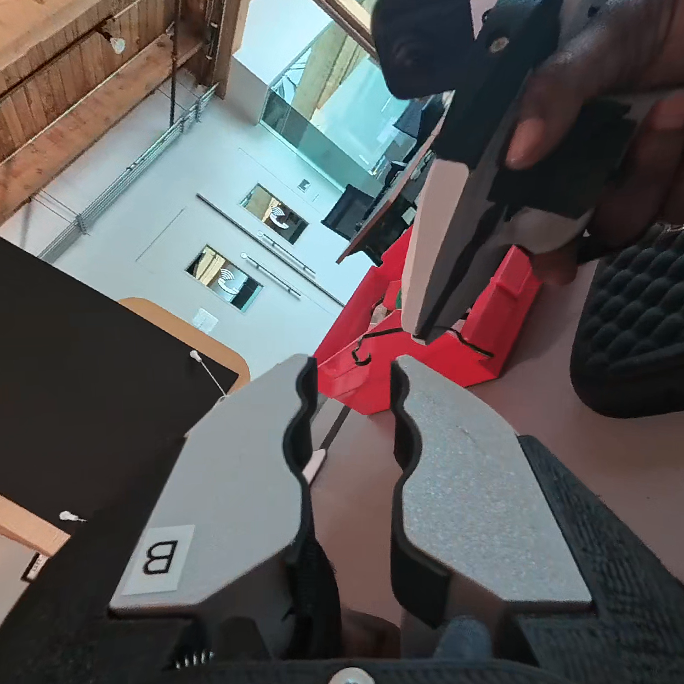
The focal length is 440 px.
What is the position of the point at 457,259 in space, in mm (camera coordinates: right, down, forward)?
(41, -28, 157)

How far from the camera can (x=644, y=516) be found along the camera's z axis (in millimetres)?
173

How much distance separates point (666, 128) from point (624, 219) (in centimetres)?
2.8

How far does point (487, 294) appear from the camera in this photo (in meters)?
0.345

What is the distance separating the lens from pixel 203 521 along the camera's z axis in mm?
73

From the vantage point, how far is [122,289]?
4.810 meters

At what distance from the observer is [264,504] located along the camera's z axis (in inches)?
2.98

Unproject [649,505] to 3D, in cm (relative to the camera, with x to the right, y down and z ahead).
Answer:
(13.0, 6.9, 17.4)

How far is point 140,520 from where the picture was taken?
7.3 cm

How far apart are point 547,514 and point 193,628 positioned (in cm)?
5.8

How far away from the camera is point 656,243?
0.844ft

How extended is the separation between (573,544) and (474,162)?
11.7cm

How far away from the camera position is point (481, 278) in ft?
0.575

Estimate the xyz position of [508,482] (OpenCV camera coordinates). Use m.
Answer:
(0.031, 0.027, 0.079)

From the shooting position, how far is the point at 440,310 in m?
0.160
